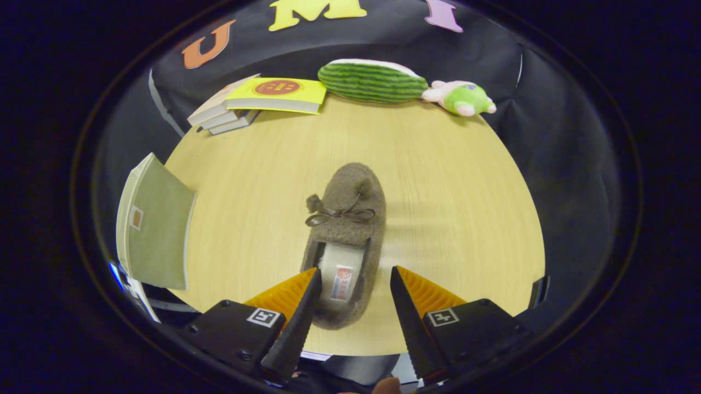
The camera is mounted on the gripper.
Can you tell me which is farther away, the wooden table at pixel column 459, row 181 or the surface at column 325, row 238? wooden table at pixel column 459, row 181
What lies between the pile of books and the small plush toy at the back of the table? a long green striped object like a watermelon
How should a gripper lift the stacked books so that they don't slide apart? one at a time, from the top
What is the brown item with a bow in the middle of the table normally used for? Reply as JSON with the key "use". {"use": "wearing on the foot"}
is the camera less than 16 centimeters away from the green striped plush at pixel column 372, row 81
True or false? false
